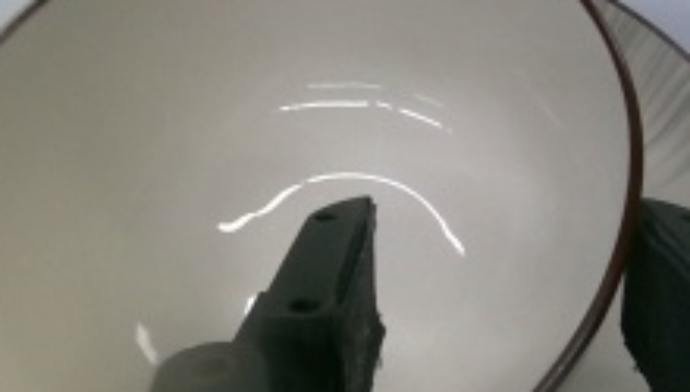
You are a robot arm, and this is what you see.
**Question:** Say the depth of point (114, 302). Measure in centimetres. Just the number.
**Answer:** 12.4

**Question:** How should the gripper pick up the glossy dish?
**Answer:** Pinch its rim gently.

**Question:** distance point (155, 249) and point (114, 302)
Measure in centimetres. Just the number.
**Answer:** 1.3

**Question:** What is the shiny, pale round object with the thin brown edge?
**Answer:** It looks like a glazed bowl or similar dish.

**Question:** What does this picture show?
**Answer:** A close-up view into a shiny, pale bowl-like dish with a dark brown rim, with the robot's black gripper fingers reaching in from the bottom and right.

